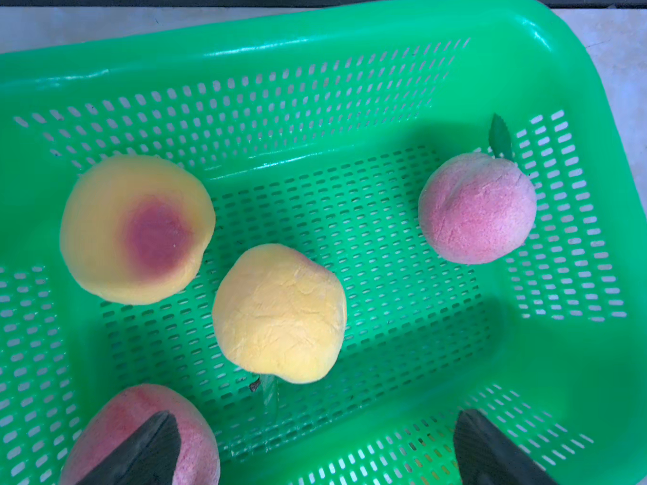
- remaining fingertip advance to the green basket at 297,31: 10.8 centimeters
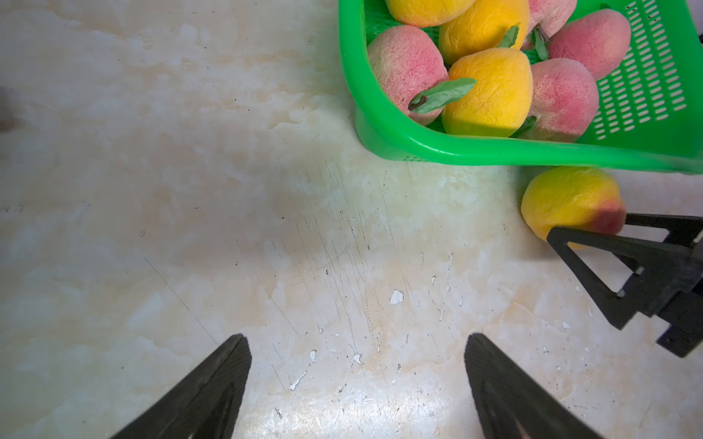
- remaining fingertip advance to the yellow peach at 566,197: 14.2 centimeters
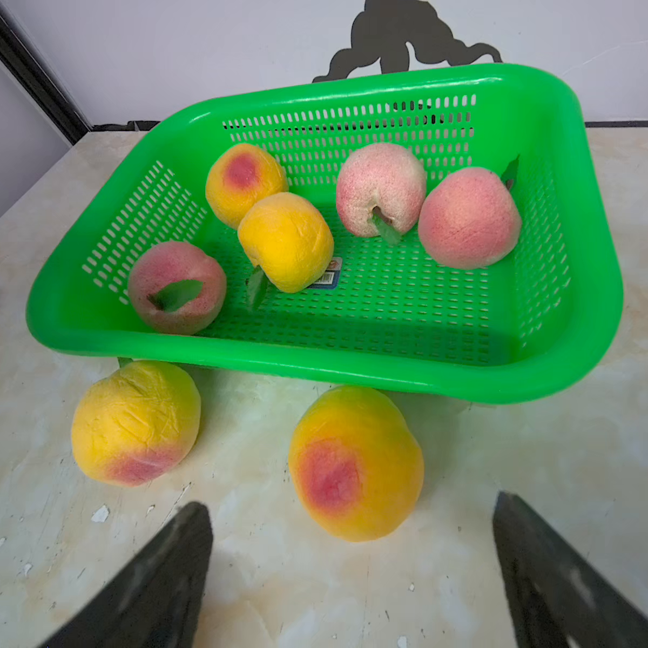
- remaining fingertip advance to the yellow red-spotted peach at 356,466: 6.9 centimeters
